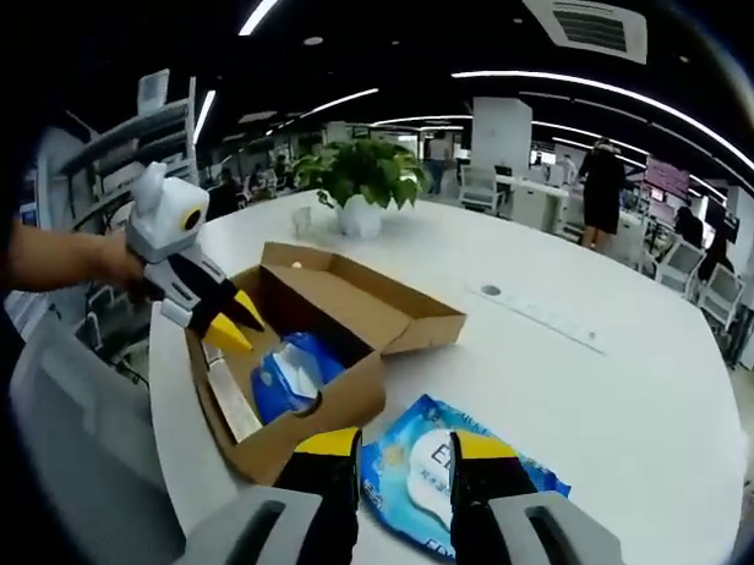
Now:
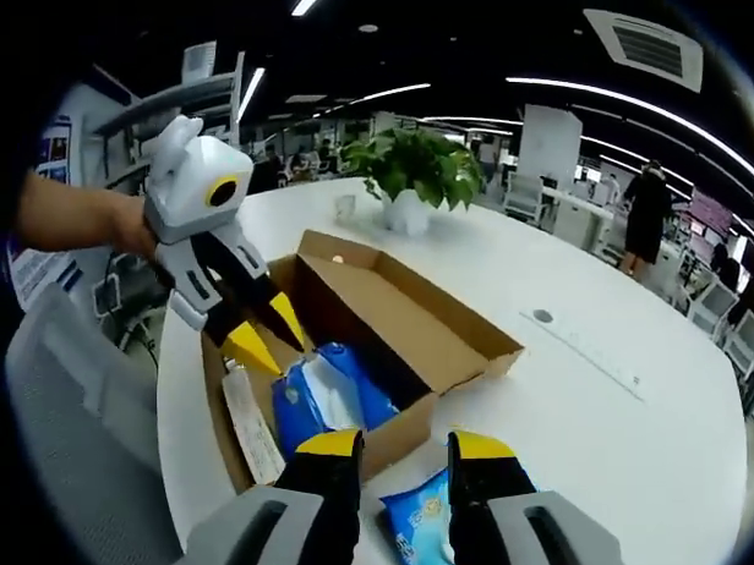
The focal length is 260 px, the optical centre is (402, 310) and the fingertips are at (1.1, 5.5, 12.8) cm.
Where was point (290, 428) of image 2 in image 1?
[266, 401]
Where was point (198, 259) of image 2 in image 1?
[177, 274]
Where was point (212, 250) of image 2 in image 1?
[184, 266]
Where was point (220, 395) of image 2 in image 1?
[207, 386]
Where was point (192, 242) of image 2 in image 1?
[169, 261]
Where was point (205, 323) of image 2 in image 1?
[190, 320]
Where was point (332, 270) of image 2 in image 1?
[293, 275]
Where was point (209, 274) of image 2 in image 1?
[187, 284]
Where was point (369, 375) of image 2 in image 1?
[327, 351]
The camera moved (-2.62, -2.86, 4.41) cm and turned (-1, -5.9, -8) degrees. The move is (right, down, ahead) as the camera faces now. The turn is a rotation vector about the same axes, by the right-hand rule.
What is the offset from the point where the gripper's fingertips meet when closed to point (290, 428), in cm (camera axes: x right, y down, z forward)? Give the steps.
In image 1: (266, 401)
Lens distortion: too large to triangulate
Estimated depth ≈ 19.4 cm
Right of the camera ≈ -9.8 cm
Down from the camera ≈ 10.3 cm
From the fingertips = (right, down, depth) - fingertips = (-9.8, 10.3, 19.4) - (1.1, 5.5, 12.8) = (-10.9, 4.8, 6.6) cm
Would closing now pinch that exact spot? no
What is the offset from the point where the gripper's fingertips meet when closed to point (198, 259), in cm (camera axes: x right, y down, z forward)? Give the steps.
In image 1: (177, 274)
Lens distortion: too large to triangulate
Estimated depth ≈ 14.9 cm
Right of the camera ≈ -15.4 cm
Down from the camera ≈ -3.8 cm
From the fingertips = (right, down, depth) - fingertips = (-15.4, -3.8, 14.9) - (1.1, 5.5, 12.8) = (-16.5, -9.3, 2.1) cm
Would closing now pinch that exact spot? no
